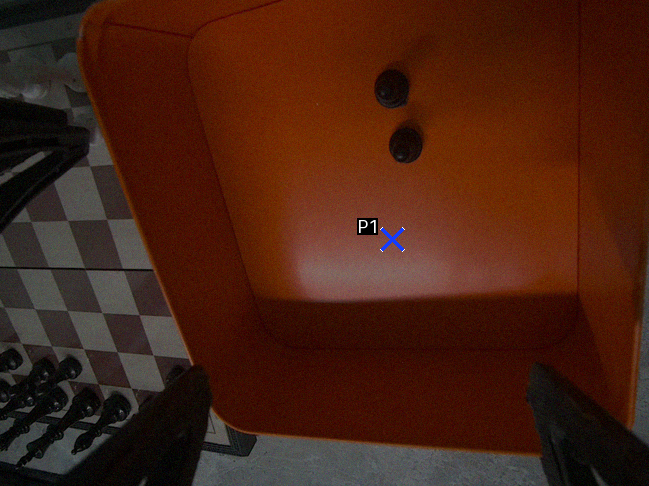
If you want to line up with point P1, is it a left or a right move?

Right

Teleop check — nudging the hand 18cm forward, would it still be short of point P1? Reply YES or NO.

NO

